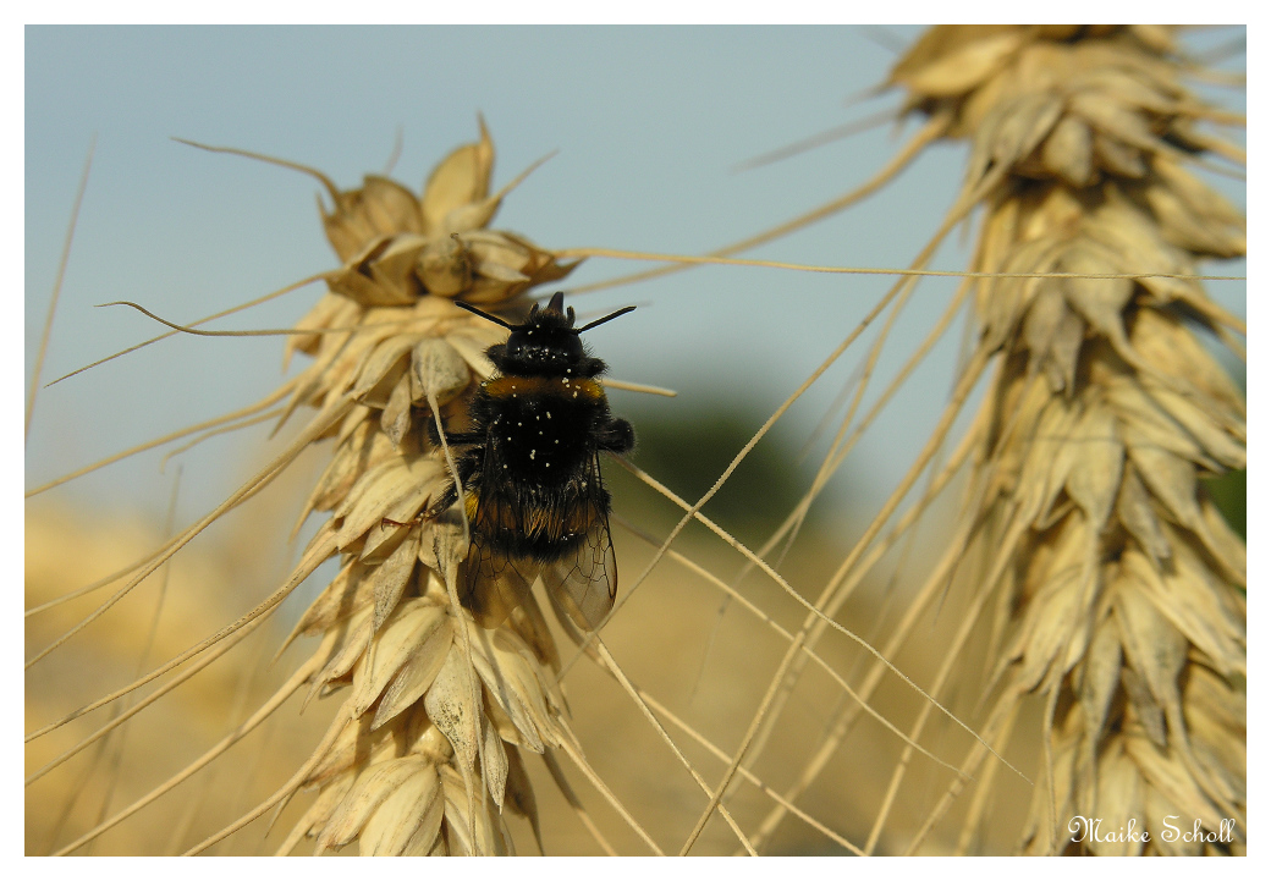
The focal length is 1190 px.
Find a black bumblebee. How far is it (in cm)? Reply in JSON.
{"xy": [538, 473], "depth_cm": 6.9}
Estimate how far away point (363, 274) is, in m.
0.066
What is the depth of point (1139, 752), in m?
0.073
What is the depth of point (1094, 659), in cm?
7.4
